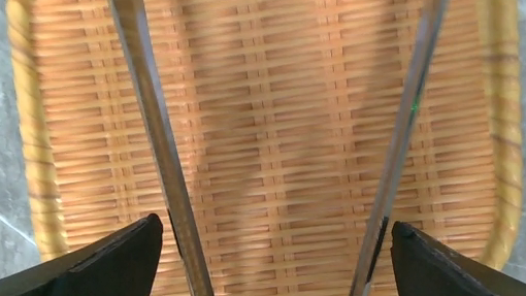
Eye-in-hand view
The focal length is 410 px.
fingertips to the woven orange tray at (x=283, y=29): 8 cm
